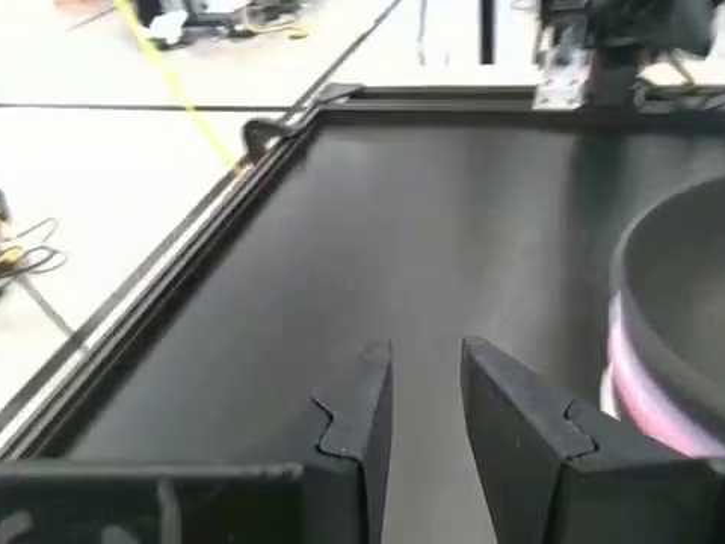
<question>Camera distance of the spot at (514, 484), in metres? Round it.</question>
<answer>about 0.07 m</answer>
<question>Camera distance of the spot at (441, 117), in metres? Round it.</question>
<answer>about 0.62 m</answer>
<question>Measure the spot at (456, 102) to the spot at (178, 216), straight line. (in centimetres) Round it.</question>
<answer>about 175 cm</answer>
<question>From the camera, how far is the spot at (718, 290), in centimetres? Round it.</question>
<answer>about 21 cm</answer>
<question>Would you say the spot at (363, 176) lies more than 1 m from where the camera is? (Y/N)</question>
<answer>N</answer>
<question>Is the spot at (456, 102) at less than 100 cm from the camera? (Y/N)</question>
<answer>Y</answer>
